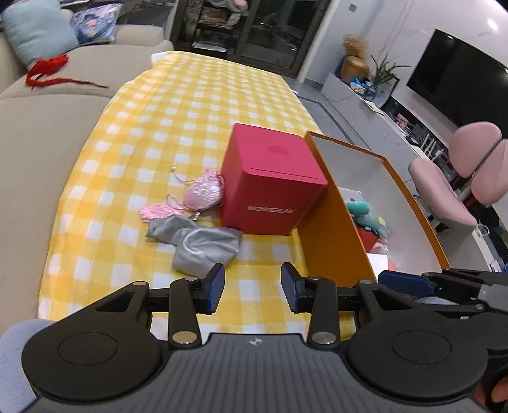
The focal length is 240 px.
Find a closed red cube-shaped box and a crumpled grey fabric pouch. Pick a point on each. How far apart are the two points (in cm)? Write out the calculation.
Closed red cube-shaped box: at (270, 181), depth ~ 27.3 cm
Crumpled grey fabric pouch: at (203, 245), depth ~ 28.6 cm
Offset in the image plane ~ 11.1 cm
Depth offset = 28.6 - 27.3 = 1.3 cm
Distance = sqrt(offset in the image plane**2 + depth offset**2) = sqrt(11.1**2 + 1.3**2) = 11.2 cm
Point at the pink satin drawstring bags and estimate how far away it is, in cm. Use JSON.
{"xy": [197, 197], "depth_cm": 32.9}
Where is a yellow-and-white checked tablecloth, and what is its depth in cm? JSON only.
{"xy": [165, 133], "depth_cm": 44.7}
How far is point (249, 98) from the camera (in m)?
0.686
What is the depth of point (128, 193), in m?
0.325
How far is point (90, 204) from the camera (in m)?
0.287
